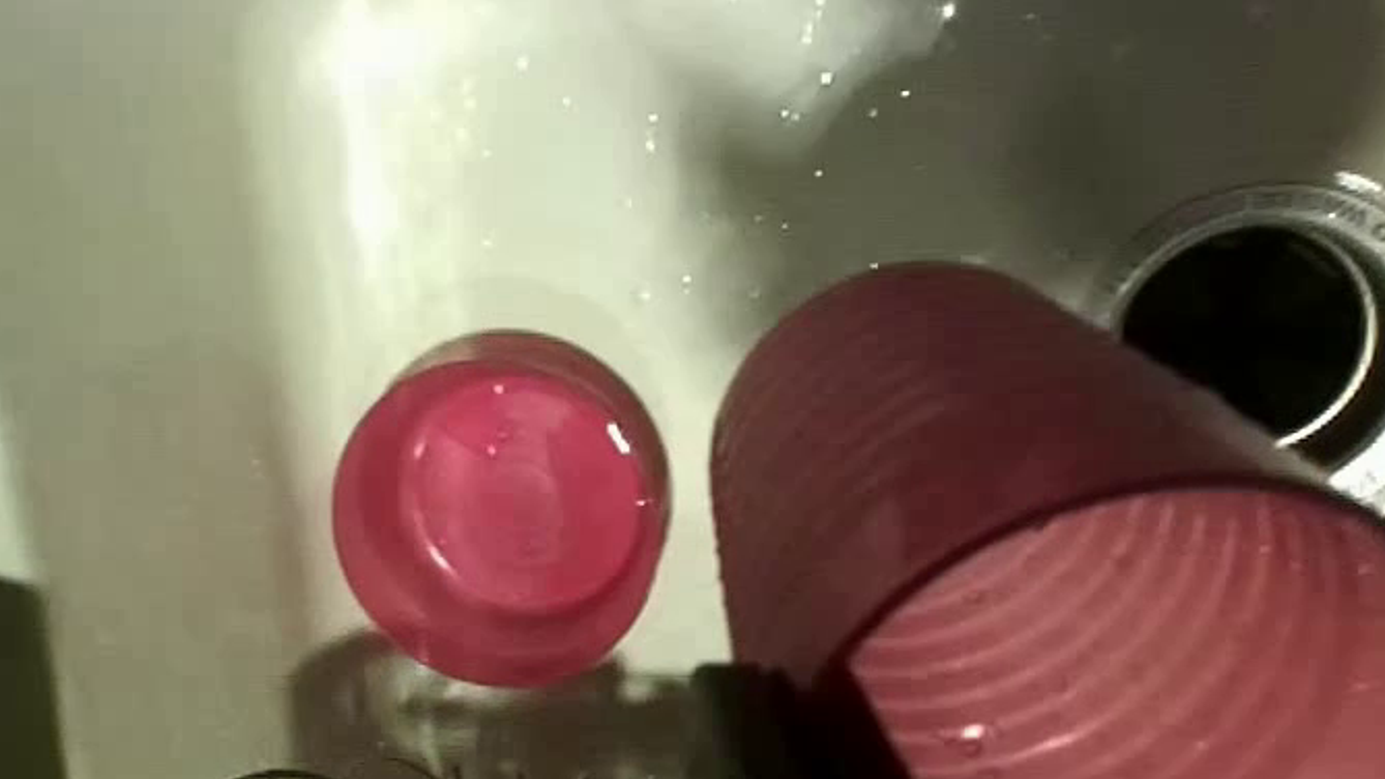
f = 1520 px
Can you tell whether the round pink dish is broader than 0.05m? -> yes
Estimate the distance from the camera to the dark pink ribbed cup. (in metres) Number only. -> 0.164
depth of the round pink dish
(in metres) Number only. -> 0.575
